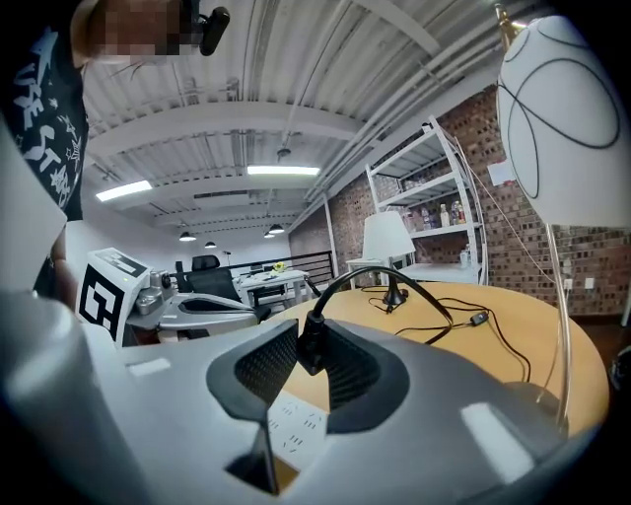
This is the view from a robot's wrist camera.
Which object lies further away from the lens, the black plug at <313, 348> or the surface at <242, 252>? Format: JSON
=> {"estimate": "surface at <242, 252>"}
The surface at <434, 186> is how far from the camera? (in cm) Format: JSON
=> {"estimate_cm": 99.3}
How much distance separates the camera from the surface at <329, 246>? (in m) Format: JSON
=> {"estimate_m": 3.788}
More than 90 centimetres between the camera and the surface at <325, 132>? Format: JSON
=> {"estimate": true}
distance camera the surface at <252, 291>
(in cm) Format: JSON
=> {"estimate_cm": 147.3}
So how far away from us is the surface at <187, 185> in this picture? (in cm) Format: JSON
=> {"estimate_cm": 231.4}
